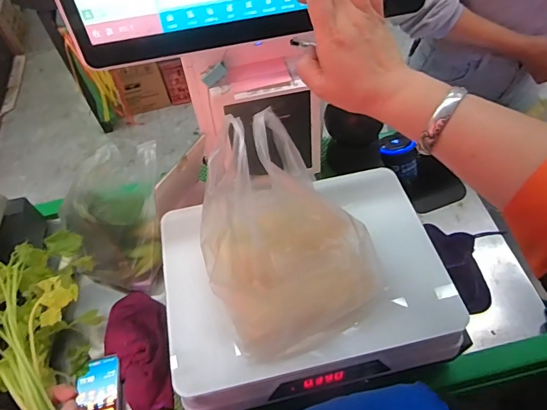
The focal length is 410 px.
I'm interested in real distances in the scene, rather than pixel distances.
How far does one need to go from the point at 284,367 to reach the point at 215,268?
0.15 metres

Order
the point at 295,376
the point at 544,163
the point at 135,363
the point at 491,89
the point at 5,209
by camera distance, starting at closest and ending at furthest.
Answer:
the point at 544,163
the point at 295,376
the point at 135,363
the point at 5,209
the point at 491,89

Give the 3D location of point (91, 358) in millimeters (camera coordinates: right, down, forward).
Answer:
(-330, 276, 740)

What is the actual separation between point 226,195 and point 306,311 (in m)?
0.16

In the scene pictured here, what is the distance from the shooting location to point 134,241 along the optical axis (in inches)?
29.03

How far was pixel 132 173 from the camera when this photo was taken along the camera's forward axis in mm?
738

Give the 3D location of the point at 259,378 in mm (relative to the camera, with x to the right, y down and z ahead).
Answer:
(-17, 207, 490)

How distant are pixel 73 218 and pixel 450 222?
2.308ft

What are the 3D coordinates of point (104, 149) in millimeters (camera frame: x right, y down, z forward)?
(-319, -105, 767)

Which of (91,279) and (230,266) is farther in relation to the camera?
(91,279)

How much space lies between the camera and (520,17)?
0.77 m

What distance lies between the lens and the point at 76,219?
0.71 meters

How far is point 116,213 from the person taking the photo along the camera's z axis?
71.9 cm

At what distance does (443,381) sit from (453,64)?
2.071 feet

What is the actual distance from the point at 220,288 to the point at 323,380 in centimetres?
18.1

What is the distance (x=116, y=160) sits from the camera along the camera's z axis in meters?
0.74

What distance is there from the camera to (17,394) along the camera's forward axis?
1.245ft

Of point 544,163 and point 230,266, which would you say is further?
point 230,266

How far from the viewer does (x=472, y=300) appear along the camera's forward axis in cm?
75.5

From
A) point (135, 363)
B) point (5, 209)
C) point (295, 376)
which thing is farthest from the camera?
point (5, 209)

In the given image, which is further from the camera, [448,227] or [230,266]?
[448,227]

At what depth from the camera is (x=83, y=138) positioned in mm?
2201

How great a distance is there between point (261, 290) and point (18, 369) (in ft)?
0.81
